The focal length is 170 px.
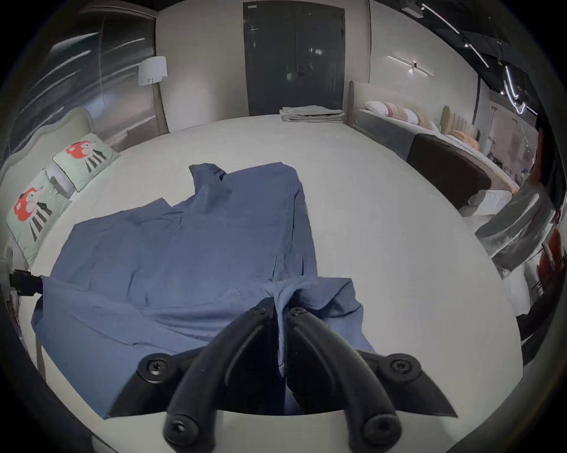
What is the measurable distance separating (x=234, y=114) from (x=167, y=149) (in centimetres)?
209.8

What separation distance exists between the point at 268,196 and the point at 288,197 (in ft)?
0.09

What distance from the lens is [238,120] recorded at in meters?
0.80

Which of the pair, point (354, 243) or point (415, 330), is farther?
point (354, 243)

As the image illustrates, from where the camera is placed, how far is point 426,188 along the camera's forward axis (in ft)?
0.92

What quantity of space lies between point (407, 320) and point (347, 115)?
9.564 ft

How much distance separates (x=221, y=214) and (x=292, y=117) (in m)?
0.68

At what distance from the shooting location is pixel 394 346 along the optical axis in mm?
98

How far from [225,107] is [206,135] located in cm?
201.6

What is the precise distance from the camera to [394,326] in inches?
4.36

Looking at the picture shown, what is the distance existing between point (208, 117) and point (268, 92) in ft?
3.13

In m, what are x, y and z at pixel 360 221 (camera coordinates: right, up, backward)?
(0.100, 0.008, -0.205)

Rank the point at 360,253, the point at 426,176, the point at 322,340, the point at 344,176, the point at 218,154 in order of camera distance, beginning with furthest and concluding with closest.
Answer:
the point at 426,176
the point at 218,154
the point at 344,176
the point at 360,253
the point at 322,340

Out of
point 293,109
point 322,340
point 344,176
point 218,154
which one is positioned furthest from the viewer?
point 293,109

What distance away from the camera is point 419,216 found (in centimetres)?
21.3

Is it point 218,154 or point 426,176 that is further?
point 426,176

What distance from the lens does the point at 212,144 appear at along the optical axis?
0.47m

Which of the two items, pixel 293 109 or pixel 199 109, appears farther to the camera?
pixel 199 109

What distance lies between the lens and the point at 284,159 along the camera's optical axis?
34.4 centimetres

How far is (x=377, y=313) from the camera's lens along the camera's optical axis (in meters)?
0.12

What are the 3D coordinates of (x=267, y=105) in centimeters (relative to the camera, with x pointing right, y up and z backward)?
(-23.0, 180.5, -205.1)

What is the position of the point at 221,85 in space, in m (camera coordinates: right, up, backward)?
(-0.878, 2.017, -1.720)

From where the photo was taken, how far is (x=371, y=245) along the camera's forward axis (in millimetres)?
178
